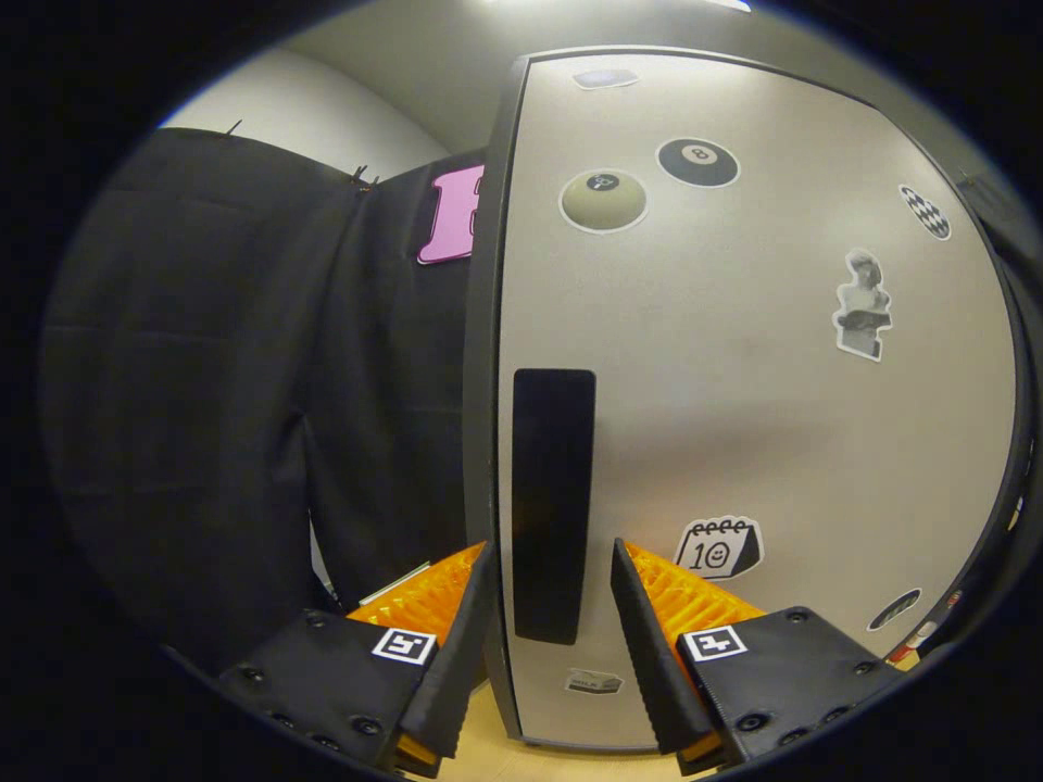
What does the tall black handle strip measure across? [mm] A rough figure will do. 34 mm
